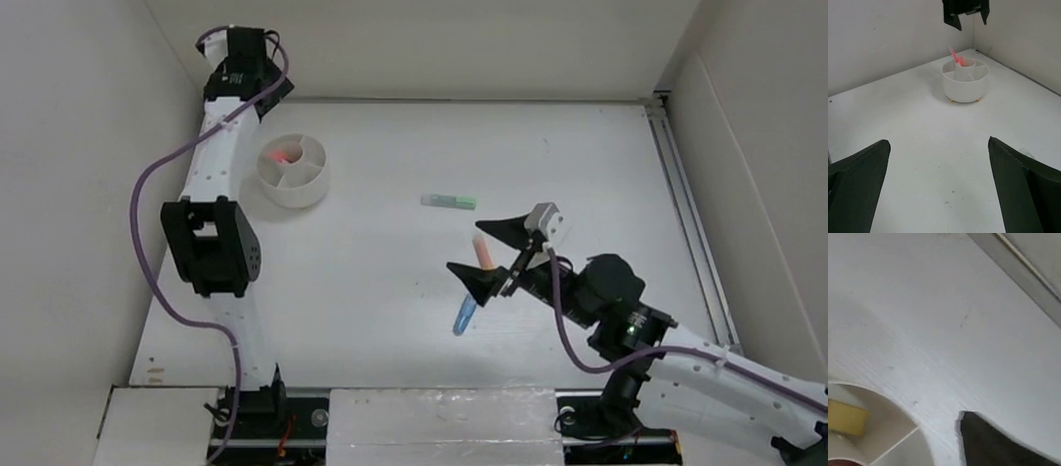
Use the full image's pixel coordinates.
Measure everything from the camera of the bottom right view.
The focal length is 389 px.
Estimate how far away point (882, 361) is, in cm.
35.5
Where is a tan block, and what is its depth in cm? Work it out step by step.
Pixel: (844, 416)
Endpoints: (840, 432), (848, 405)
Size in the image = sqrt((848 - 840)^2 + (432 - 405)^2) = 28 px
Physical size ≈ 2.3 cm
Distance = focal length * physical size / size in the image = 389 * 2.3 / 28 = 32.0 cm
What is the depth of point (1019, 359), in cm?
39.4
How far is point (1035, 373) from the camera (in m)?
0.40
